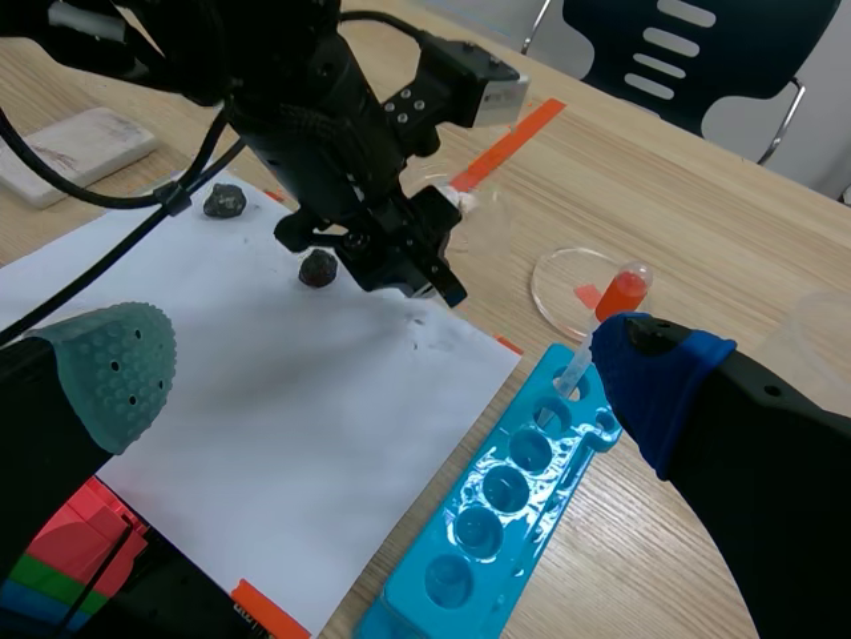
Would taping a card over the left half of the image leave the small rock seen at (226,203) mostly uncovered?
No

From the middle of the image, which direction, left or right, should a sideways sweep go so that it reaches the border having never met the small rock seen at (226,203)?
Right

